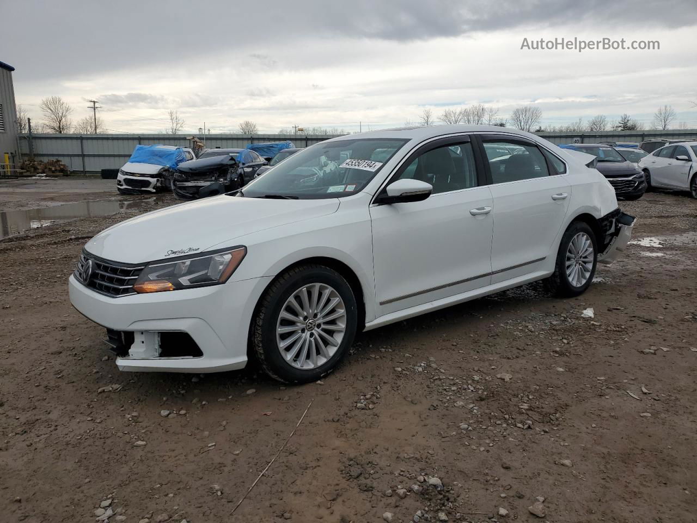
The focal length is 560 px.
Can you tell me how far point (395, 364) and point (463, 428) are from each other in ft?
3.13

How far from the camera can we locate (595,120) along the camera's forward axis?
6141cm

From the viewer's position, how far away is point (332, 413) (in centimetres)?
329

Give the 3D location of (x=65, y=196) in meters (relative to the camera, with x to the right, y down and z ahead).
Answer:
(-9.53, -2.19, 18.94)

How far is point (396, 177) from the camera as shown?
4031 millimetres

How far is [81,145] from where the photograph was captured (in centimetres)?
3691

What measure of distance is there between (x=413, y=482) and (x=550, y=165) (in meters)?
3.56

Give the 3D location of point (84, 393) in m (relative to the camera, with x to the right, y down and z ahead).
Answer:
(-1.69, 0.84, 3.60)

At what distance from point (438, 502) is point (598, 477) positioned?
31.1 inches

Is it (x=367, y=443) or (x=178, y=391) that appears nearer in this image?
(x=367, y=443)

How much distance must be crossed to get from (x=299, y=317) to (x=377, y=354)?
0.89m

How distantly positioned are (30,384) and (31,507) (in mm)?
1422

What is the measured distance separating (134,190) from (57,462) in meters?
17.3

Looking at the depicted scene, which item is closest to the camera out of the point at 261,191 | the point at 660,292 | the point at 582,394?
the point at 582,394

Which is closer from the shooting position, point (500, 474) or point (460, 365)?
point (500, 474)

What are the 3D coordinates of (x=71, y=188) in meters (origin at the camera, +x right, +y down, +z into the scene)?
(-11.38, -2.99, 23.09)

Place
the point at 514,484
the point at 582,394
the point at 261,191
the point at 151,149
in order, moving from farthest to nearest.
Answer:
the point at 151,149 → the point at 261,191 → the point at 582,394 → the point at 514,484

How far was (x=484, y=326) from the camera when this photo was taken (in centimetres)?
473

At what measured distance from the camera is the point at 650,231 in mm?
9750

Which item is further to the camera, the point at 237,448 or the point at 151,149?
the point at 151,149

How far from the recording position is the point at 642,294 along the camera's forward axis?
5.61m

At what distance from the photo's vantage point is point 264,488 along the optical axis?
2.61 meters

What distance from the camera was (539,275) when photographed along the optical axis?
5.02 metres
